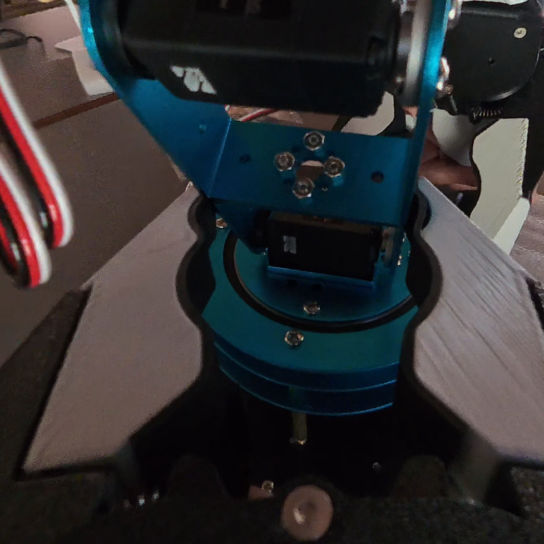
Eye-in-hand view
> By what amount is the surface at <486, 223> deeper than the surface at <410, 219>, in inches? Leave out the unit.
2.8
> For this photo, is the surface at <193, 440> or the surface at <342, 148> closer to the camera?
surface at <193, 440>
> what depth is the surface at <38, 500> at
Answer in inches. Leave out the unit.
2.5
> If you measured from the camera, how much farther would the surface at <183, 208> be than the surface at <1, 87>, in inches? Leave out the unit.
1.4
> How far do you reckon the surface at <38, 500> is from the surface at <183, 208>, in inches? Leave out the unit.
2.8
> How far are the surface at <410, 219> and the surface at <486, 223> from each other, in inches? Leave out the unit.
3.7
